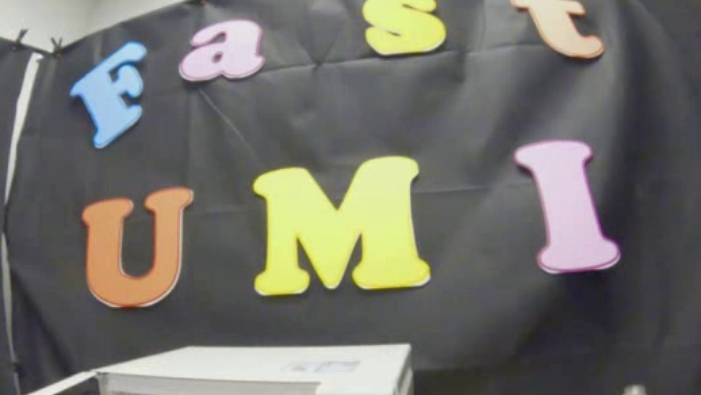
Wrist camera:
In this image, the depth of pixel 620,253 is roughly 750 mm.
A straight line from pixel 418,190 to pixel 114,284 would be 723 mm long.
The range from the camera to pixel 343,68 is 997 mm.
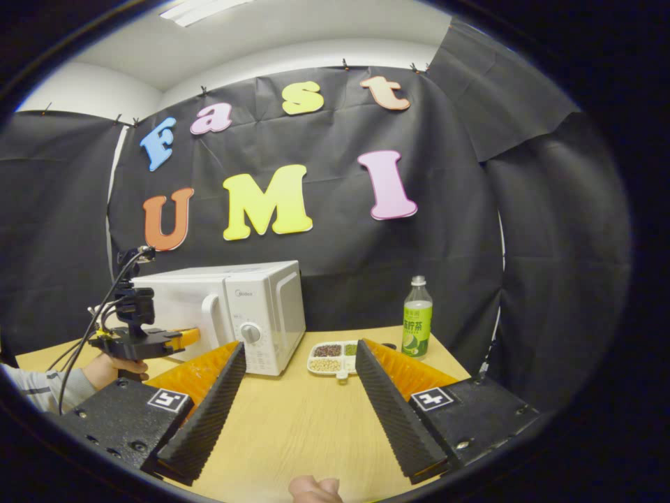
In this image, the depth of pixel 408,103 is roughly 773 mm.
A straight line from pixel 388,114 to pixel 408,103 would be 148 mm long.
The range from the camera to pixel 150,170 is 773 mm.
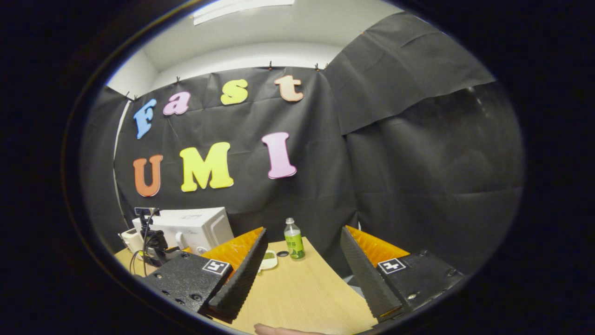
In this image, the depth of pixel 261,186 is roughly 805 mm.
A straight line from pixel 308,74 to pixel 248,90 would be 521 mm long.
The range from the camera to pixel 308,74 is 988 mm.
